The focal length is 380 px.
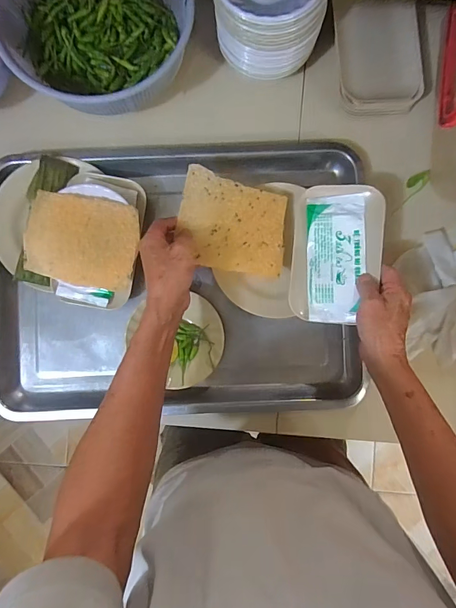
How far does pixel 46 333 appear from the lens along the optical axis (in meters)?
0.513

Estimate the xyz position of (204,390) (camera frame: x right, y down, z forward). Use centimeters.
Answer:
(-3.1, 11.6, 50.9)

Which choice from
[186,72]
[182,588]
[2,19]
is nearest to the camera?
[182,588]

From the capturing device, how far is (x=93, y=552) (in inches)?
11.24

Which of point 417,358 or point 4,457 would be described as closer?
point 417,358

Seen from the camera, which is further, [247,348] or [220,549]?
[247,348]

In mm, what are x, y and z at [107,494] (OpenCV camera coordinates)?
(-97, 153, 308)

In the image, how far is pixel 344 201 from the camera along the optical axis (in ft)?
1.484

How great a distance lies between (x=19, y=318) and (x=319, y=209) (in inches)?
16.44

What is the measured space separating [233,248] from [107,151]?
22.2cm

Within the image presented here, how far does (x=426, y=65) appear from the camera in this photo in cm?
47.5

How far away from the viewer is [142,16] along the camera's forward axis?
466mm

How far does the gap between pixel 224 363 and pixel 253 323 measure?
0.222ft

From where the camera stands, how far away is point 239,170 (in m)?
0.502

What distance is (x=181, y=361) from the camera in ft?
1.634

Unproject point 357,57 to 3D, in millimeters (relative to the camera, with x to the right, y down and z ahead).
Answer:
(158, -301, 451)

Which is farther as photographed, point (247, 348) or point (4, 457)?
point (4, 457)

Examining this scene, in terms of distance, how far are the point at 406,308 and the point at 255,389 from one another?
0.223 m

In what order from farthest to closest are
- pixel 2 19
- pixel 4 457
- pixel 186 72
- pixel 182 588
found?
1. pixel 4 457
2. pixel 186 72
3. pixel 2 19
4. pixel 182 588

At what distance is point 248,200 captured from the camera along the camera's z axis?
1.502ft

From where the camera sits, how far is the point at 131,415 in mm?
339

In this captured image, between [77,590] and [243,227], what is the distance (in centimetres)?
36.8

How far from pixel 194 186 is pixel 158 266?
124mm
